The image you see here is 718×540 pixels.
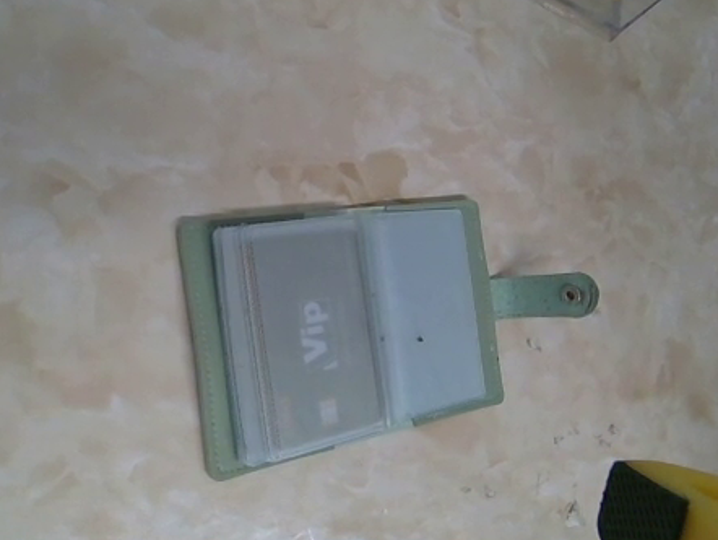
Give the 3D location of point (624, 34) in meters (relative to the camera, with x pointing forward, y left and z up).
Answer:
(0.427, -0.170, 0.151)

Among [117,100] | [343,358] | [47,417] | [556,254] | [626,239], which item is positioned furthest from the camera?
[626,239]

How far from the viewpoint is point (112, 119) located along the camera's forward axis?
9.42 inches

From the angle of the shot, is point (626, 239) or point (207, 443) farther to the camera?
point (626, 239)

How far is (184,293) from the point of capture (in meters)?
0.250

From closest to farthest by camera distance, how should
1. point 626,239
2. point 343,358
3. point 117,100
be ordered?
point 117,100 → point 343,358 → point 626,239

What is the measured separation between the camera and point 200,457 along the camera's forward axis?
0.819 feet

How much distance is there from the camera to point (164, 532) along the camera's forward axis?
0.240 meters

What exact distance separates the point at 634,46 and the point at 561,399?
0.773 feet

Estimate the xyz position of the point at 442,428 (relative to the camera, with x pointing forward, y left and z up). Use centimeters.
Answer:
(31.9, -4.0, -7.7)

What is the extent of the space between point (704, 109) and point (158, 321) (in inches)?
16.25

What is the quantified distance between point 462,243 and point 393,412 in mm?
91

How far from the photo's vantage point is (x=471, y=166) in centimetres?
34.3

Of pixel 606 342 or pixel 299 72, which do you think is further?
pixel 606 342

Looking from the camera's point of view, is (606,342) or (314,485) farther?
(606,342)

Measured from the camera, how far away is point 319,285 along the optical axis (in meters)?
0.275

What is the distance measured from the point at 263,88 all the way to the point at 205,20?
0.124 ft

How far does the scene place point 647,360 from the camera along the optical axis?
412 millimetres

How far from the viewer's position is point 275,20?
0.283 meters

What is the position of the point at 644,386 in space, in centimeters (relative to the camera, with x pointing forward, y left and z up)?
(40.9, -17.1, -7.0)

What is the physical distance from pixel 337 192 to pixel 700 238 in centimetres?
28.8

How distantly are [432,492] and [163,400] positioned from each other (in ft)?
0.466

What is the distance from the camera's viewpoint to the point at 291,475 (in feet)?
0.892
